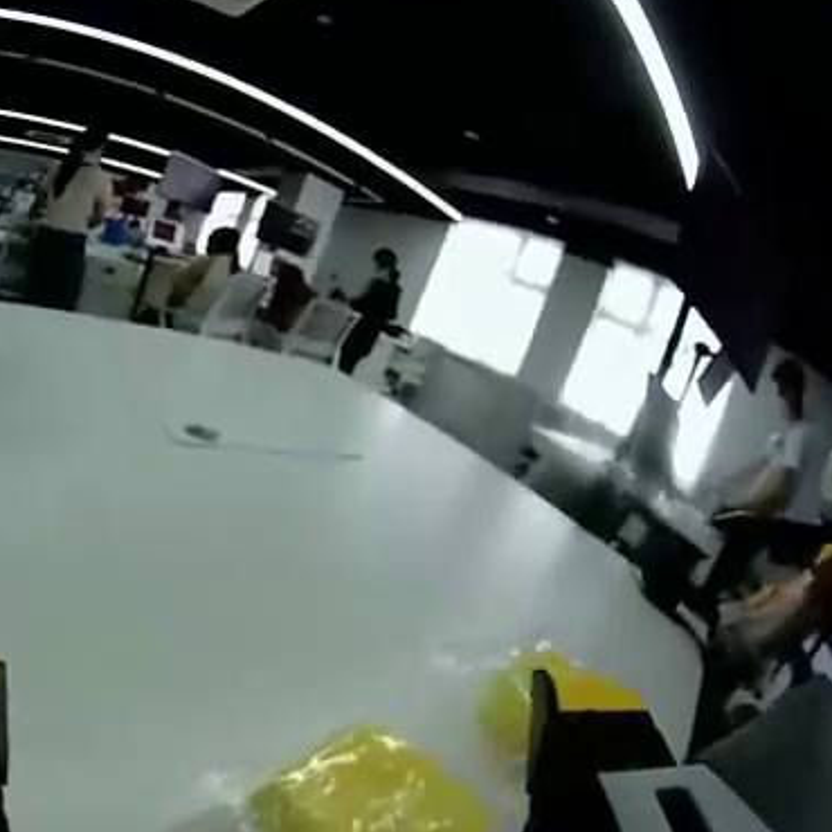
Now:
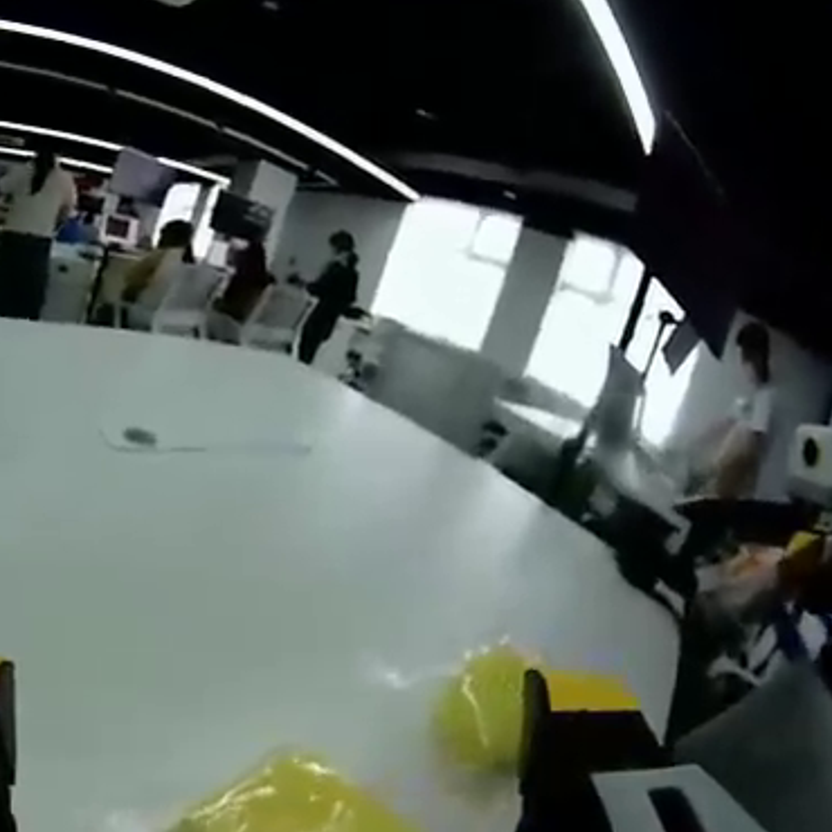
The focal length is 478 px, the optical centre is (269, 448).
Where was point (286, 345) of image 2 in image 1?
[326, 358]
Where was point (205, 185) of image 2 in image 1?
[251, 195]
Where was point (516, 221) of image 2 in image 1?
[557, 246]
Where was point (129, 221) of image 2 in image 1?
[175, 226]
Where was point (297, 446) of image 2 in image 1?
[349, 453]
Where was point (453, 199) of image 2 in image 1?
[496, 221]
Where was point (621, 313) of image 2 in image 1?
[659, 343]
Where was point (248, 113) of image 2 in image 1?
[296, 125]
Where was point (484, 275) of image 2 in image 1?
[524, 299]
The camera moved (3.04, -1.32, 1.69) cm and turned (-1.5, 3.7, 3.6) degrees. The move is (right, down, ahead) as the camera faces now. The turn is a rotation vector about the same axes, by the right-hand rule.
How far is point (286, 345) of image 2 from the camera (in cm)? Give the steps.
Match in image 1: (326, 358)
Lens distortion: small
Without the rotation = (326, 358) rotated by (1.5, -3.7, -3.6) degrees = (289, 343)
Shift in x = 289 - 286 = 3 px, too small to triangulate
Depth ≈ 326.3 cm
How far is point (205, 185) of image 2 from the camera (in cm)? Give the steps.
Match in image 1: (251, 195)
Lens distortion: too large to triangulate
Depth ≈ 627.2 cm
